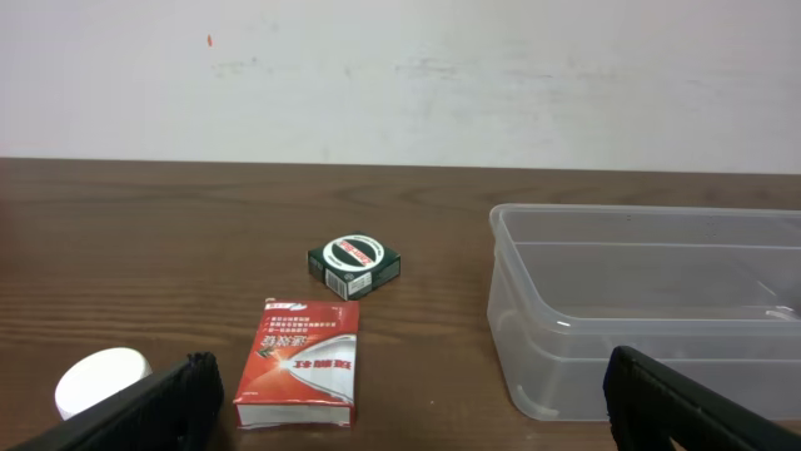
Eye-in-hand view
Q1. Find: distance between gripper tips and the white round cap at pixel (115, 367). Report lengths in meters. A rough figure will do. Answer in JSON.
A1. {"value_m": 0.14}

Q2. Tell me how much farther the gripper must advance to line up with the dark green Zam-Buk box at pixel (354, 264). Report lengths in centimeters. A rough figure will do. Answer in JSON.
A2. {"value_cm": 24}

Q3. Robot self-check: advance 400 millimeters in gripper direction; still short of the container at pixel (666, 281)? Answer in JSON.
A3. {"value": false}

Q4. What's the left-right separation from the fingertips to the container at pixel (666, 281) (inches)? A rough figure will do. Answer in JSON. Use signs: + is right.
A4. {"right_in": 9}

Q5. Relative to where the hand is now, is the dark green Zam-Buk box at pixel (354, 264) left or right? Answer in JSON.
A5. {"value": "left"}

